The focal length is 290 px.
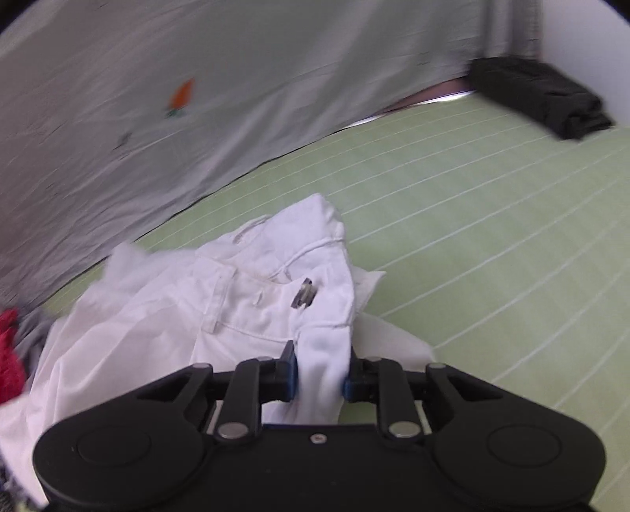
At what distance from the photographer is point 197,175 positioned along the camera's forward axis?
46.3 centimetres

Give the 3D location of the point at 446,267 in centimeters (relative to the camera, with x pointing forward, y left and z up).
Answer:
(25.0, -11.3, 0.4)

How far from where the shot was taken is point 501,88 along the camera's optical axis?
38.5 cm

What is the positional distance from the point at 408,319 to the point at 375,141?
310 mm

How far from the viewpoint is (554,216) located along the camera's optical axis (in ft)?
0.802

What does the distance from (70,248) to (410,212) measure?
66.1cm

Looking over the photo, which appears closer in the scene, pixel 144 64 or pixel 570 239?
pixel 570 239

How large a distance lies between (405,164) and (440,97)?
0.268 metres

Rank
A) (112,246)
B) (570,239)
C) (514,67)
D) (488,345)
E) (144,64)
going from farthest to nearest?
(112,246) > (514,67) > (144,64) > (570,239) > (488,345)

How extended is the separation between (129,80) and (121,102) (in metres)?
0.041

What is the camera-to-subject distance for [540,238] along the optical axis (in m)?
0.235

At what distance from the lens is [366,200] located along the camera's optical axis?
0.337 metres

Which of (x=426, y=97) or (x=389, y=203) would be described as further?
(x=426, y=97)

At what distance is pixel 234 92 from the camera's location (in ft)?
1.308

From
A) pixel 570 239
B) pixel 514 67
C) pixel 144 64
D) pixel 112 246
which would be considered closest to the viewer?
pixel 570 239

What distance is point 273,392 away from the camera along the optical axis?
90 millimetres

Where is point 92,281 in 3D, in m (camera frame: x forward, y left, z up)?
(0.440, 0.442, -0.019)

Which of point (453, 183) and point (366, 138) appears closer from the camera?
point (453, 183)

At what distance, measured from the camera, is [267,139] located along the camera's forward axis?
18.34 inches

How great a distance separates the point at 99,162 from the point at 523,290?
2.076 ft

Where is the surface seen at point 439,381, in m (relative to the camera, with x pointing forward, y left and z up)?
(0.076, -0.034, -0.032)

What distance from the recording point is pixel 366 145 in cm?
42.3

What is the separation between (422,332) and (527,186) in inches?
9.25
